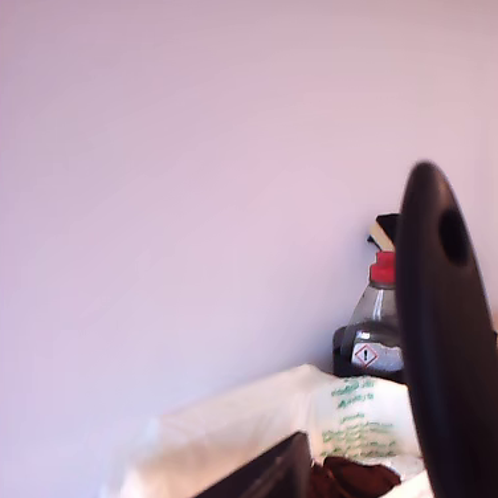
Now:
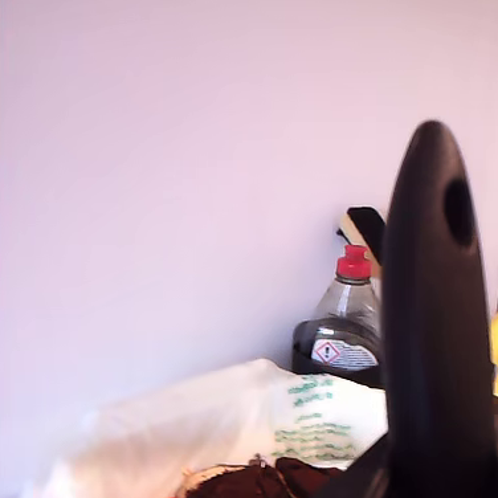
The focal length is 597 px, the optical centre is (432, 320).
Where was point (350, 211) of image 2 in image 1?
[379, 218]
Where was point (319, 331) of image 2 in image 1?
[357, 336]
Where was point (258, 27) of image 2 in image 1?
[283, 53]
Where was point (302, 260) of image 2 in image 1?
[337, 269]
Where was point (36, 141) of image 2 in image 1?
[89, 177]
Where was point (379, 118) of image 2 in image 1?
[401, 128]
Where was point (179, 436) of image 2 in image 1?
[234, 440]
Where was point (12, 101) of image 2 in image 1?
[66, 143]
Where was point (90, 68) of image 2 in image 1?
[133, 106]
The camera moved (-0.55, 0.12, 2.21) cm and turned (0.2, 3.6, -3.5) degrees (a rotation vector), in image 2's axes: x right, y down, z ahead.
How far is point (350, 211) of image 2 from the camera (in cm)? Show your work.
Match in image 1: (379, 218)
Lens distortion: small
With the camera's turn undone = (379, 218) rotated by (-0.2, -3.6, 3.5) degrees = (347, 215)
Disparity in y = 215 - 211 = 4 px, too small to triangulate
Depth by eye ≈ 59.6 cm
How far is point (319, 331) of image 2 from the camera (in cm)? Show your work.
Match in image 1: (357, 336)
Lens distortion: small
With the camera's turn undone = (357, 336) rotated by (-0.2, -3.6, 3.5) degrees = (318, 332)
Disparity in x = 318 - 319 = -1 px, too small to triangulate
Depth by eye ≈ 54.3 cm
